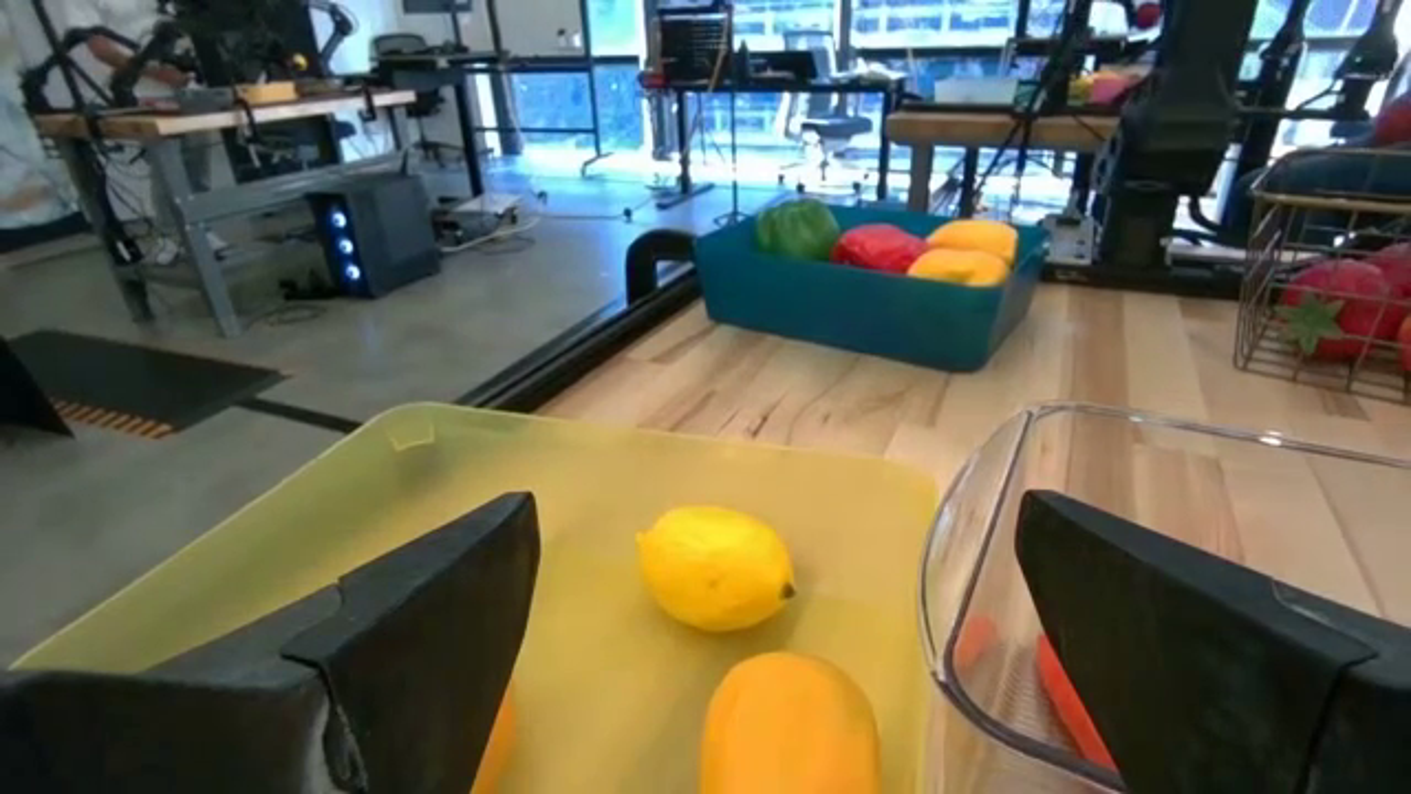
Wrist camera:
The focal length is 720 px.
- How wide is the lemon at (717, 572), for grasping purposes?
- About 0.059 m.
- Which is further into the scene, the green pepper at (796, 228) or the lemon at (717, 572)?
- The green pepper.
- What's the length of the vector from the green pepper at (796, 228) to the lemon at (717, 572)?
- About 0.402 m.
